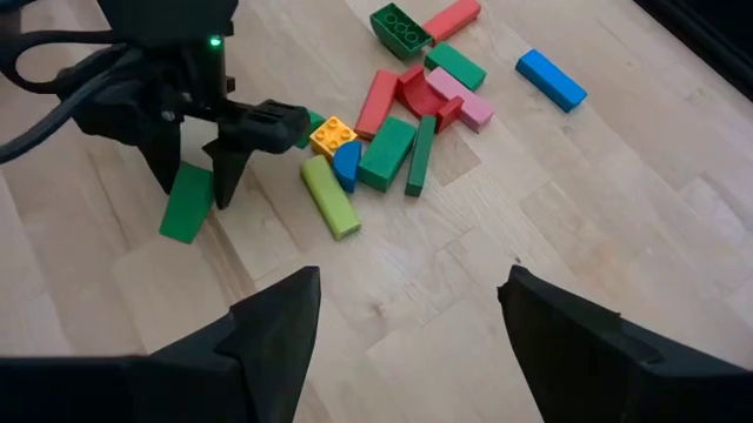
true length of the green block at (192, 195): 0.066m
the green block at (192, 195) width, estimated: 0.033m
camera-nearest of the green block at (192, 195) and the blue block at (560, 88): the green block
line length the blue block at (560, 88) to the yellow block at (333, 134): 0.237m
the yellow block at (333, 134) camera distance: 0.348m
